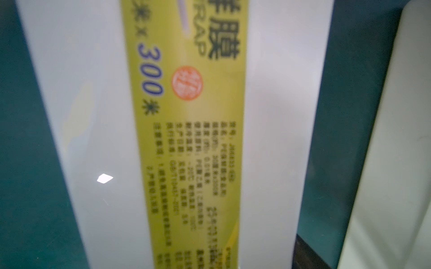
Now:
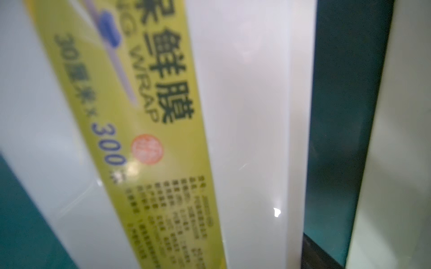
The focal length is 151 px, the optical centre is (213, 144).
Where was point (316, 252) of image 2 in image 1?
on the gripper
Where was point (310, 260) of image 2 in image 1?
on the gripper
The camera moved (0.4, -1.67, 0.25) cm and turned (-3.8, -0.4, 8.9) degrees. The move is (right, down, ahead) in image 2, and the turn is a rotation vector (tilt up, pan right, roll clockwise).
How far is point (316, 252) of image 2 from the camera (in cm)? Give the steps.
Same point in image 1: it moves with the camera, so can't triangulate
Depth by eye ≈ 7.3 cm
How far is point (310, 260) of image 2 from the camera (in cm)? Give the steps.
Same point in image 1: it moves with the camera, so can't triangulate
Depth by eye ≈ 7.5 cm
